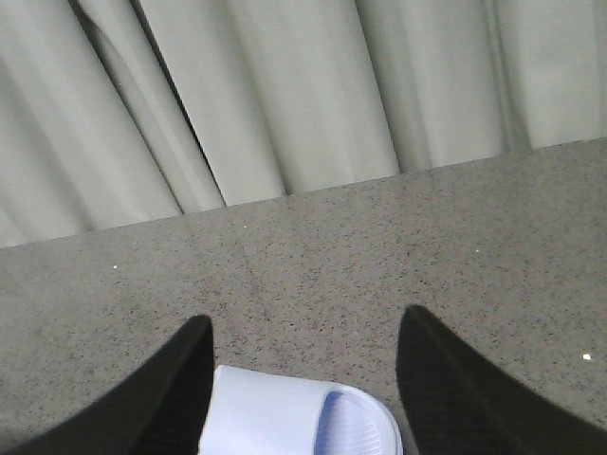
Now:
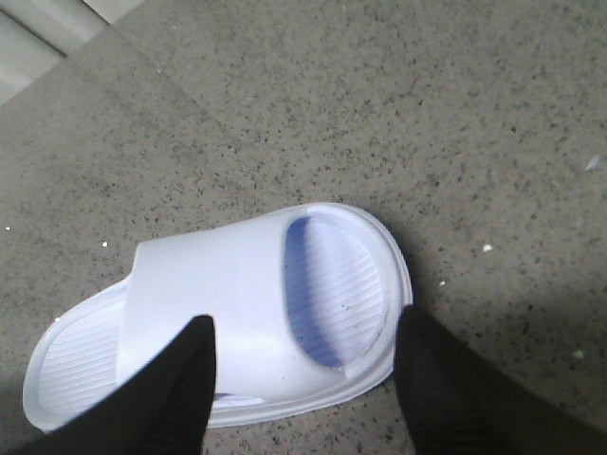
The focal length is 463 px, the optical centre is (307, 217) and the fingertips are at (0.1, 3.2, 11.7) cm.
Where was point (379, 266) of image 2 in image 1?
[383, 444]
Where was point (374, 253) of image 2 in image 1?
[382, 433]
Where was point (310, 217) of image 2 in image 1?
[342, 394]
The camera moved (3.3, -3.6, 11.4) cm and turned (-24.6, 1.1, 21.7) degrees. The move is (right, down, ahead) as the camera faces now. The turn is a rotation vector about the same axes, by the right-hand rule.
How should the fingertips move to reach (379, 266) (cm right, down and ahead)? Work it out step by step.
Match in image 1: (383, 444)
Lens distortion: small
Without the rotation = (383, 444) rotated by (24.6, -1.1, -21.7) degrees = (403, 196)
Shift in y = 196 - 266 = -70 px
Pixels from centre = 196 - 217 = -21 px
Depth = (focal length * move down - pixels from centre * move ahead) / shift = (463 * (-3.6) - (-21) * 11.4) / (-70) = (-1666.8 - (-239.4)) / (-70) = -1427.4 / (-70) = 20.4 cm
Right of the camera = (x - centre x) * depth / focal length = (379 - 307) * 20.4 / 463 = 3.2 cm
Down from the camera = (y - centre y) * depth / focal length = (266 - 217) * 20.4 / 463 = 2.2 cm
From the fingertips = (right, down, depth) - fingertips = (3.2, 2.2, 20.4) - (0.1, 3.2, 11.7) = (3.1, -1.0, 8.7) cm
If I closed now, would that point be between the fingertips? no
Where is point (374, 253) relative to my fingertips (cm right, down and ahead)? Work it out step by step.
Match in image 1: (382, 433)
Lens distortion: small
Without the rotation = (382, 433) rotated by (24.6, -1.1, -21.7) degrees = (400, 188)
Shift in y = 188 - 253 = -65 px
Pixels from centre = 188 - 217 = -29 px
Depth = (focal length * move down - pixels from centre * move ahead) / shift = (463 * (-3.6) - (-29) * 11.4) / (-65) = (-1666.8 - (-330.6)) / (-65) = -1336.2 / (-65) = 20.6 cm
Right of the camera = (x - centre x) * depth / focal length = (374 - 307) * 20.6 / 463 = 3.0 cm
Down from the camera = (y - centre y) * depth / focal length = (253 - 217) * 20.6 / 463 = 1.6 cm
From the fingertips = (right, down, depth) - fingertips = (3.0, 1.6, 20.6) - (0.1, 3.2, 11.7) = (2.9, -1.6, 8.9) cm
If I closed now, would that point be between the fingertips? no
